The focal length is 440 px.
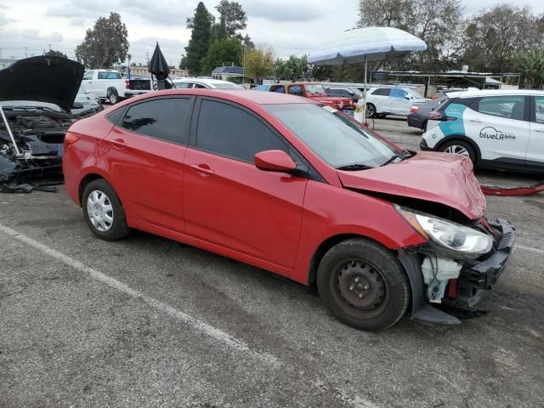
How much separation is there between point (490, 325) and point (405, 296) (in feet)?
2.85

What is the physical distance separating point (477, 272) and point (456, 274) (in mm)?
130

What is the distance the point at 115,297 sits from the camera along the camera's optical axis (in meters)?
3.42

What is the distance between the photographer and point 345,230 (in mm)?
2906

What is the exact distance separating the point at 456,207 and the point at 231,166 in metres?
1.64

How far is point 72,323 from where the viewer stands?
304 centimetres

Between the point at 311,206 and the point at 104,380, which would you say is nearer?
the point at 104,380

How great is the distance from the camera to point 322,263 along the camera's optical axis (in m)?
3.06

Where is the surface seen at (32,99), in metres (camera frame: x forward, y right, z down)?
(7.30, -3.94, -1.72)

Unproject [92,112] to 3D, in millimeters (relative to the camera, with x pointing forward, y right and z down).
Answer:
(9180, -3723, -1892)

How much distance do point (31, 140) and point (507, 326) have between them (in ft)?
20.6

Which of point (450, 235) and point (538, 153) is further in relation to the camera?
point (538, 153)

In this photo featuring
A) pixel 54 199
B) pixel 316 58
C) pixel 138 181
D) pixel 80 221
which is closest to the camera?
pixel 138 181

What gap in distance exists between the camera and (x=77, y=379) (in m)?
2.49

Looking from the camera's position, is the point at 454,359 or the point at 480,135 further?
the point at 480,135

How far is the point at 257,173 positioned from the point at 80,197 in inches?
91.2

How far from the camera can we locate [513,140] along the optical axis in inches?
298

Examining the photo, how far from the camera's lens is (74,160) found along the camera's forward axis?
15.0 feet

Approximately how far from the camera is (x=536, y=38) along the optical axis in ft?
172

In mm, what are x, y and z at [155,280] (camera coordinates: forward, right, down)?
(3734, -978, 648)

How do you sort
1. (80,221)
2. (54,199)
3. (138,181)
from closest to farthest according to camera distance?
(138,181)
(80,221)
(54,199)

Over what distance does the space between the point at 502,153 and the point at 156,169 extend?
6349mm

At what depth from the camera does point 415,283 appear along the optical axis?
2.79m
